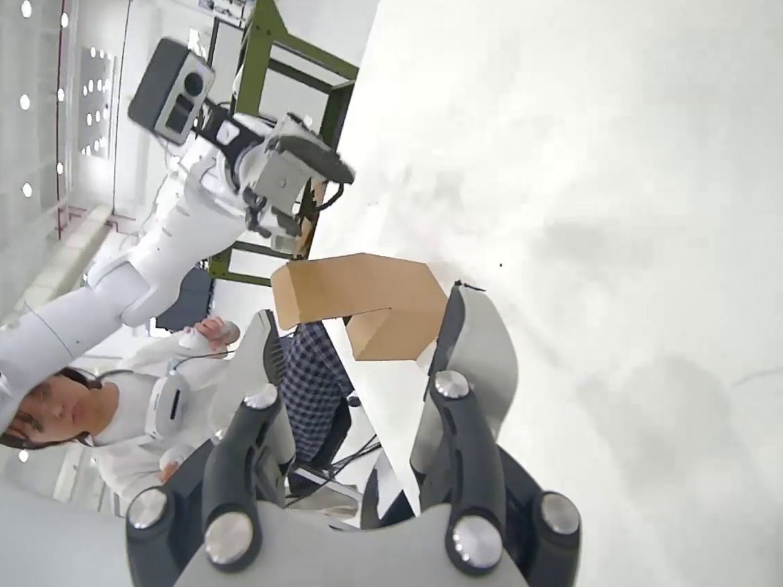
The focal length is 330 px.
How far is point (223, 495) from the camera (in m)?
0.062
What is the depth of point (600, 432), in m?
0.204
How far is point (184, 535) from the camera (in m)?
0.063
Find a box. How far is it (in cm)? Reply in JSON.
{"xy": [394, 301], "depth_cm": 31.0}
